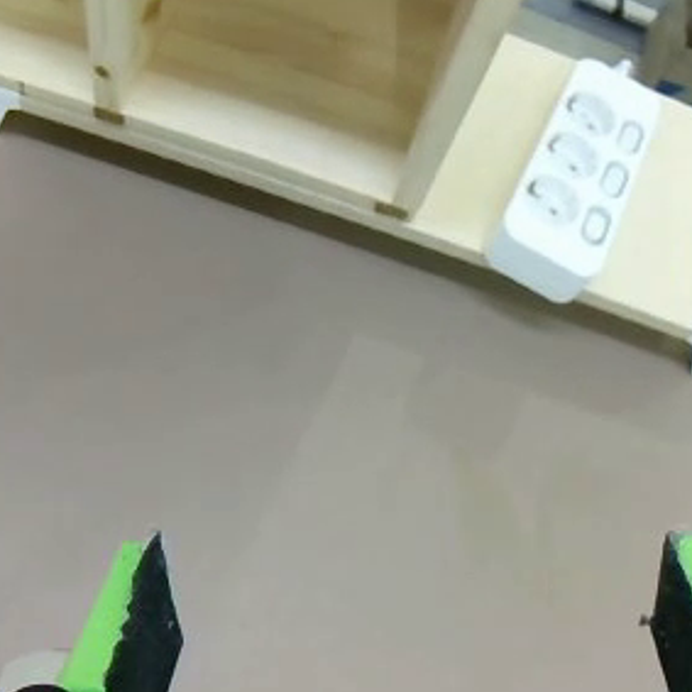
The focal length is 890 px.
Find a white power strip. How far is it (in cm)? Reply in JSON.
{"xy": [551, 245], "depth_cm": 53.0}
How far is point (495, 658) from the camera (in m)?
0.51
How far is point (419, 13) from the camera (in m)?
0.61
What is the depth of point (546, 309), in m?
0.62
